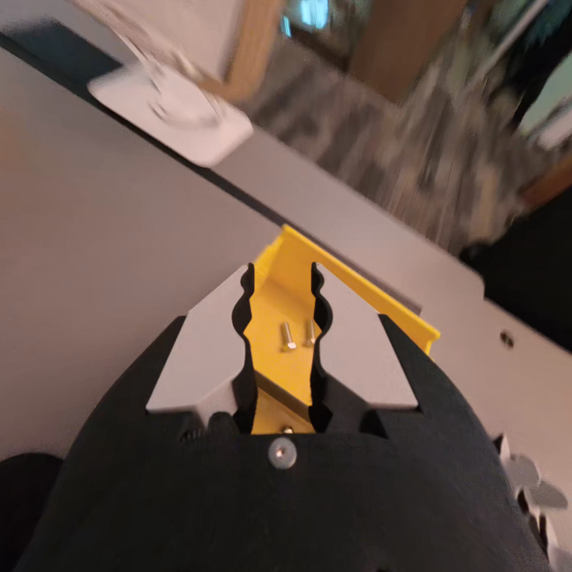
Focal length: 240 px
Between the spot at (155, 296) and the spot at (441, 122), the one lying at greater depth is the spot at (441, 122).
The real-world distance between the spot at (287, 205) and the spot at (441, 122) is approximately 287.8 cm.
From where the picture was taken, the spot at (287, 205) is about 41.8 cm away.
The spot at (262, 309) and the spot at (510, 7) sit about 651.7 cm from each other.
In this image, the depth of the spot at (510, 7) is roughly 370.8 cm.
